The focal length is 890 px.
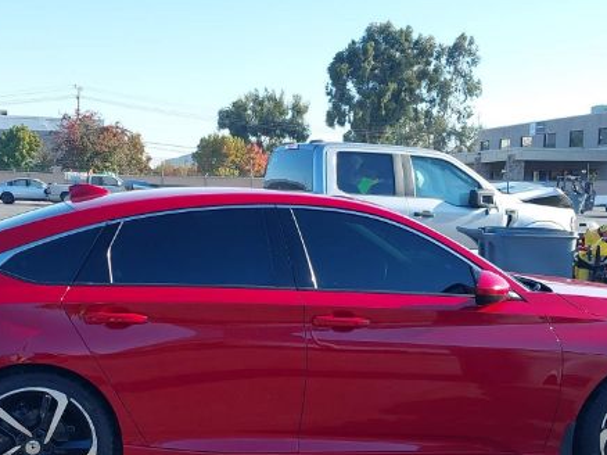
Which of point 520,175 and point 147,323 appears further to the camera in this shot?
point 520,175

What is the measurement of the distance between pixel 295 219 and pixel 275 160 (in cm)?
680

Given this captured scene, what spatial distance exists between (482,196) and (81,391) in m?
6.78

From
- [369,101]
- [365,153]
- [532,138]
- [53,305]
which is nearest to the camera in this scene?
[53,305]

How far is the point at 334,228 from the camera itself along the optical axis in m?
4.68

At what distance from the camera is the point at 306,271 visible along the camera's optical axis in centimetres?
455

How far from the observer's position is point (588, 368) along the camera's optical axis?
15.5ft

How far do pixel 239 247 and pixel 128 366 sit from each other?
0.83m

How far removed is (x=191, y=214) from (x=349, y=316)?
0.96m

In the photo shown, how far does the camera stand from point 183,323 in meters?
4.28

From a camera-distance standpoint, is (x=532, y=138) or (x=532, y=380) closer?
(x=532, y=380)

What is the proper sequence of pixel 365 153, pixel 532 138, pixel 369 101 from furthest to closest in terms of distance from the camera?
pixel 532 138
pixel 369 101
pixel 365 153

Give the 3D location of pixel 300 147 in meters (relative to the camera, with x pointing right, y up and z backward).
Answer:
(-0.05, 0.95, -10.89)

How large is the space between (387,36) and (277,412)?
63.3m

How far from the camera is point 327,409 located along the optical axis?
14.6ft

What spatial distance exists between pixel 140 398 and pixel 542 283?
8.13ft

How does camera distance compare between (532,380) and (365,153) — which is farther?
(365,153)

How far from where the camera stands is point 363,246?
184 inches

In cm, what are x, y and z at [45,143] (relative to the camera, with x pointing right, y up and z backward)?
(-2261, 735, -7757)

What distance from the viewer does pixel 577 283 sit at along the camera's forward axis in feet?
18.1

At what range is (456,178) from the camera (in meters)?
10.8

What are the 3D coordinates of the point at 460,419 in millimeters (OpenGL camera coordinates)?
(806, -987, -4610)

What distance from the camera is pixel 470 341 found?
15.1 feet
